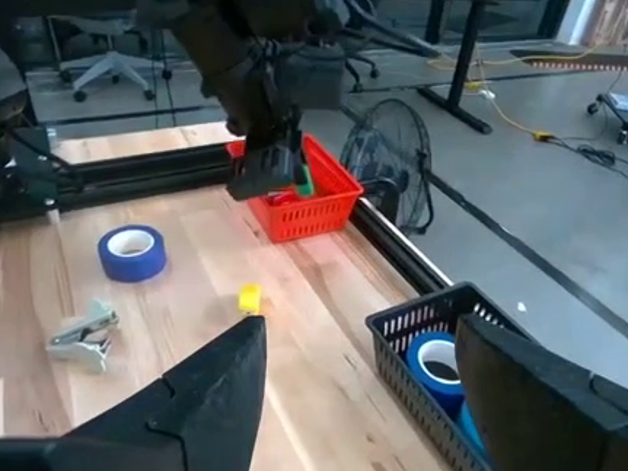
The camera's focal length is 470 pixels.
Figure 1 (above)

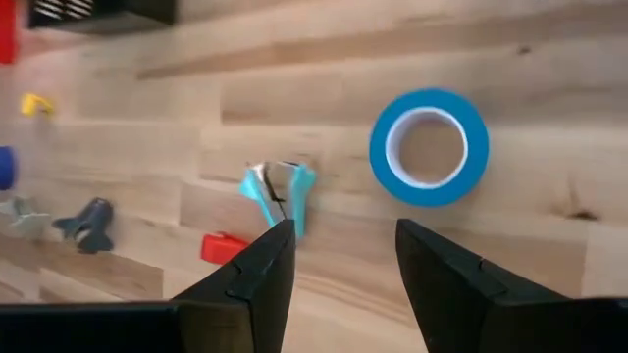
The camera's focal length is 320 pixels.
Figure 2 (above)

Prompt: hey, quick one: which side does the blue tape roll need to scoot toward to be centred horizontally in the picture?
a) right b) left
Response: b

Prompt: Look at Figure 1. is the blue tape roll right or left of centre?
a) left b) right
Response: a

